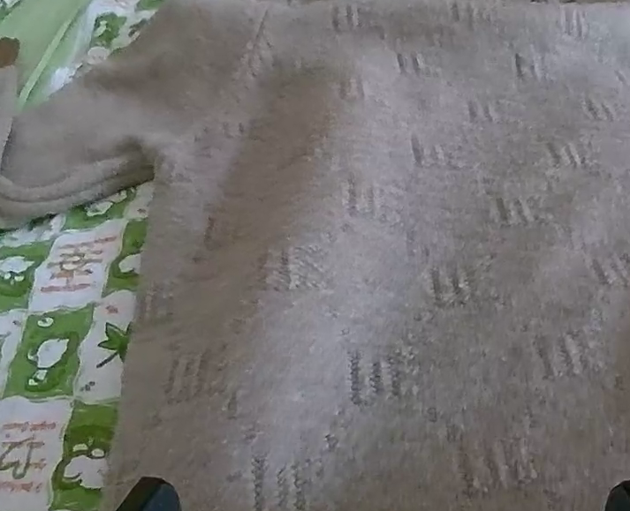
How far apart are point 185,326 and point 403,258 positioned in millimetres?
87

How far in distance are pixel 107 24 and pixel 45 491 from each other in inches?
14.94

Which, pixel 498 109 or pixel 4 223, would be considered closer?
pixel 498 109

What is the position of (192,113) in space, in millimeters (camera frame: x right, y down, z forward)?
(-74, -85, 313)

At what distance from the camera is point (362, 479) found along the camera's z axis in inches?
6.30

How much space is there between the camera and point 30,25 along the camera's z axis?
475mm

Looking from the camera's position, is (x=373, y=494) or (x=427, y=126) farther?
(x=427, y=126)

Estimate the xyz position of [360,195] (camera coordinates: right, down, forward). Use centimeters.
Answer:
(1.8, -2.4, 22.1)

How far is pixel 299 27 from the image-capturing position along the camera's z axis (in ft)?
1.03

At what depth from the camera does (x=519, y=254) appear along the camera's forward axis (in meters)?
0.18

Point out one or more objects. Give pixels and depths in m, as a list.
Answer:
- green checked sheet (5, 373): 0.227 m

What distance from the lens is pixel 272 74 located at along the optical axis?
295mm

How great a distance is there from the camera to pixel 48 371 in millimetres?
224

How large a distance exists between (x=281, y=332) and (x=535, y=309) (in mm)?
88

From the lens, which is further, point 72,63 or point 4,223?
point 72,63

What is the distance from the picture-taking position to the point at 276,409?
177 millimetres

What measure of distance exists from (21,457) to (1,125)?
28.3 centimetres

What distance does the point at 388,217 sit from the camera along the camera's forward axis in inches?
8.33
